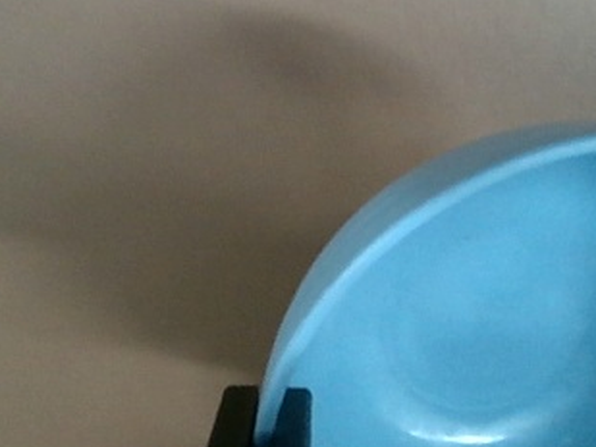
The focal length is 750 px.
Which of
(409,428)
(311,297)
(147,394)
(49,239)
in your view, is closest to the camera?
(311,297)

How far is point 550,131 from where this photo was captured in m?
0.133

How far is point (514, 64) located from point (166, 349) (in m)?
0.167

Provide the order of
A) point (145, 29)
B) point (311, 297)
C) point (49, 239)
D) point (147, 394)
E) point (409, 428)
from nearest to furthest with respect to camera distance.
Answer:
1. point (311, 297)
2. point (409, 428)
3. point (145, 29)
4. point (49, 239)
5. point (147, 394)

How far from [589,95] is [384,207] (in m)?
0.156

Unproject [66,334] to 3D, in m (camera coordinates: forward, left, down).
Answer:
(0.288, 0.088, 0.042)

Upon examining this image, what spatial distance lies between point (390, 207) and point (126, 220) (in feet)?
0.511

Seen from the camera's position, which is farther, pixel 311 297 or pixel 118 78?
pixel 118 78

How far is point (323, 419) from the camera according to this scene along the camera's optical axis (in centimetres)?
18.0

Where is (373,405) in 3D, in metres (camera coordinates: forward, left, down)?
(0.190, -0.019, 0.045)

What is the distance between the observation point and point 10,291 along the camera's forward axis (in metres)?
0.280

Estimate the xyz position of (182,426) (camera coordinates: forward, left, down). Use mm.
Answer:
(309, 47, 82)

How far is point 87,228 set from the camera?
271mm

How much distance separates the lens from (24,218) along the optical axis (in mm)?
268

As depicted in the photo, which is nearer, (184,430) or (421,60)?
(421,60)

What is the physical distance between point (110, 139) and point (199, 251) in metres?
0.052

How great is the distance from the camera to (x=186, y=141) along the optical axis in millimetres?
259

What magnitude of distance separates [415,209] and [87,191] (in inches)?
6.68

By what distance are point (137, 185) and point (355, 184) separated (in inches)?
3.05

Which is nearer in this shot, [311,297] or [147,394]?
[311,297]

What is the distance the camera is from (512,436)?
0.650ft

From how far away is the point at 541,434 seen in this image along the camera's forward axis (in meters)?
0.197

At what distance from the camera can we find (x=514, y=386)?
0.197 metres
